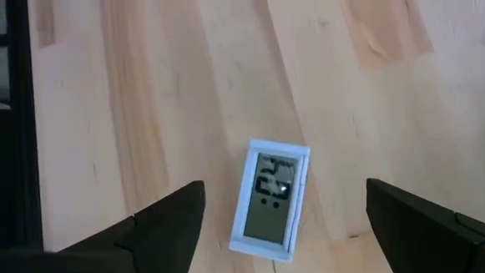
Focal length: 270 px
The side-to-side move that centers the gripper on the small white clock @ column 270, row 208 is 8 mm to the left.
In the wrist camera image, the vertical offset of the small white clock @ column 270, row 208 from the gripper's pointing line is 26 mm down.
